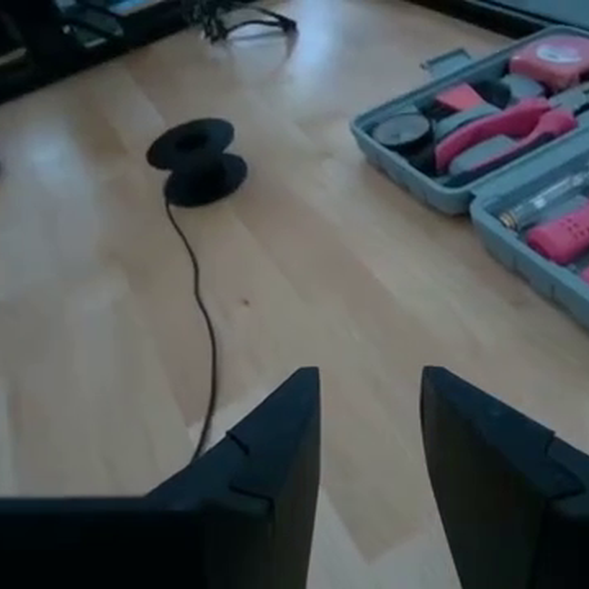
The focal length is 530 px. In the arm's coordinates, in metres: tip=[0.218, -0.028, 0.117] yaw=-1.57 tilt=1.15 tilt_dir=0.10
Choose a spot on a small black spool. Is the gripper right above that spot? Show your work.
Small black spool: at (187, 152)
Where the gripper would land: (422, 579)
Gap right in the picture ≈ -0.129 m
Gap up in the picture ≈ 0.280 m
Picture right, in the arm's axes = (cos(yaw), sin(yaw)) = (cos(-1.57), sin(-1.57)) = (0.001, -1.000)
Picture up, in the arm's axes = (-sin(yaw), cos(yaw)) = (1.000, 0.001)
Move = gap right × picture right + gap up × picture up = -0.129 × (0.001, -1.000) + 0.280 × (1.000, 0.001) = (0.280, 0.129) m
Goal = tip + move = (0.218, -0.028) + (0.280, 0.129) = (0.498, 0.101) m
Length of the move = √(0.280² + 0.129²) = 0.308 m
Lined up (within 0.02 m)? 0.308 ≥ 0.02, so no
